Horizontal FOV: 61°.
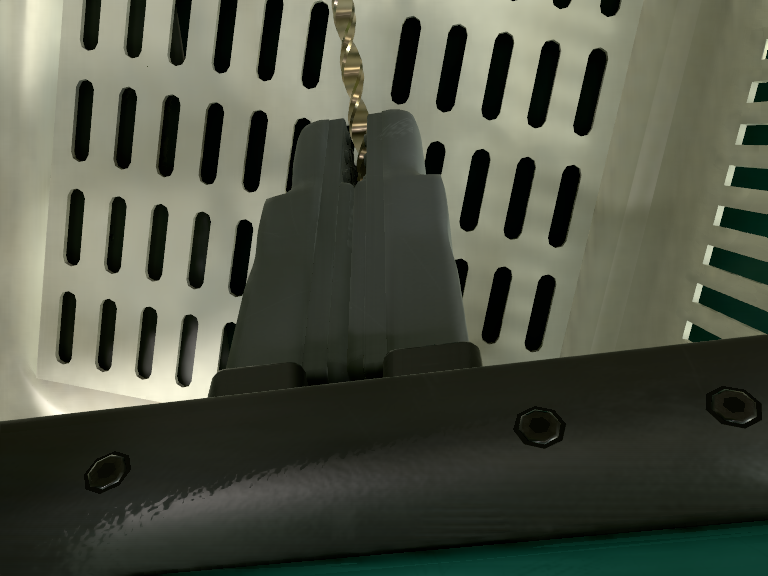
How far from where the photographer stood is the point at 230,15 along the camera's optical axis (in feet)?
0.58

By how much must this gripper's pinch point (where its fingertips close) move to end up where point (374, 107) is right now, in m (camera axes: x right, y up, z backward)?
(0.001, 0.021, -0.025)

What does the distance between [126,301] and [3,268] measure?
0.124 feet

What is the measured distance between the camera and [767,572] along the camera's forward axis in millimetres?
48

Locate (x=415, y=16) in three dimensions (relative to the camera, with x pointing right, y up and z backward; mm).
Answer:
(8, 72, -171)

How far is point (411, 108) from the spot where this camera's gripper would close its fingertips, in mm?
34

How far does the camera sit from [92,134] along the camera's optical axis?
0.600 ft

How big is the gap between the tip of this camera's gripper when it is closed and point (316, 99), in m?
0.04

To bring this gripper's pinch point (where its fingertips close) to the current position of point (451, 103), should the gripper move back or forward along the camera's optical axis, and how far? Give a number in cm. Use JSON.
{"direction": "forward", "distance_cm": 2.7}

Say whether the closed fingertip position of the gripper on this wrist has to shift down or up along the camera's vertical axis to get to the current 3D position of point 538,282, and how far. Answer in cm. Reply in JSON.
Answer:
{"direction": "down", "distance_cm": 2.6}

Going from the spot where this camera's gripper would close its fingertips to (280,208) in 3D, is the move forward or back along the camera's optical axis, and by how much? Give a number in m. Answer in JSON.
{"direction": "back", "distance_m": 0.035}

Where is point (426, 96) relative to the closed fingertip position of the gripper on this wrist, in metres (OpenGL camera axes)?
(0.015, 0.024, -0.024)

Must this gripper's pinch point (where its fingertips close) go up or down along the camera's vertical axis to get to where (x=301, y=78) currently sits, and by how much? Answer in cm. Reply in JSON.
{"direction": "up", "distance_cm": 3.0}

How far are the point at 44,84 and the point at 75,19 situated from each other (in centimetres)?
2.0

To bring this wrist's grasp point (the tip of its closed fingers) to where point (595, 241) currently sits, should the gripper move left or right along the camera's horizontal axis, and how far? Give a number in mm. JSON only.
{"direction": "right", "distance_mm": 62}

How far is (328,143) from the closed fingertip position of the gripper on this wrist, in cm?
1.9

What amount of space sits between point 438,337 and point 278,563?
0.04m

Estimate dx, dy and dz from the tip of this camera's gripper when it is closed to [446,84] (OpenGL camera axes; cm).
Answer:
(2.1, 2.8, -2.7)

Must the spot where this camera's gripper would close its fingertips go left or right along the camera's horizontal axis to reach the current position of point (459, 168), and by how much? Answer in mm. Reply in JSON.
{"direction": "right", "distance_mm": 25}

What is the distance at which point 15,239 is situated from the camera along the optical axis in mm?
190
